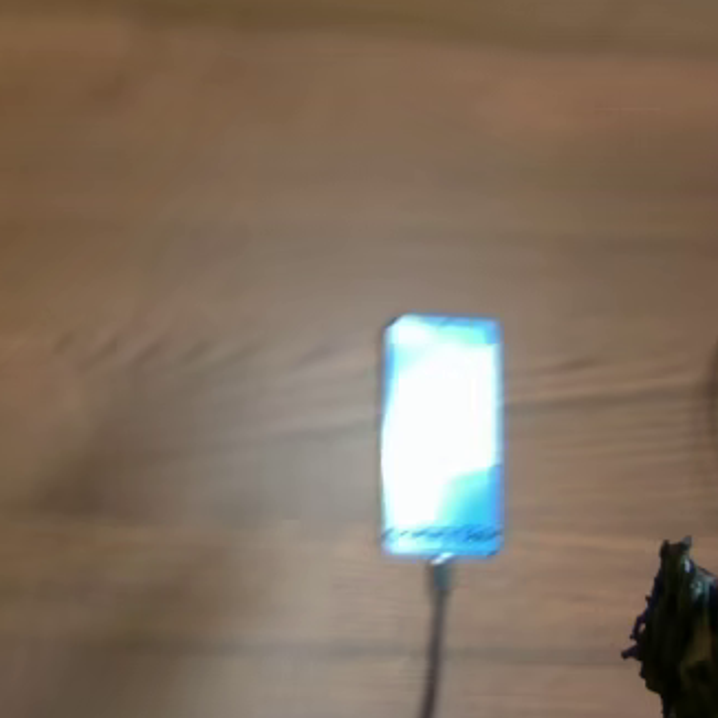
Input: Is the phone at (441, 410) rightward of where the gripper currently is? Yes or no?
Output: Yes
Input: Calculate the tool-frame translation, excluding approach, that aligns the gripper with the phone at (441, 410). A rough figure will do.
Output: Right: 12 centimetres, down: 17 centimetres
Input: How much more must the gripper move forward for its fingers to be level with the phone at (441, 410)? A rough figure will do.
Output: 34 centimetres
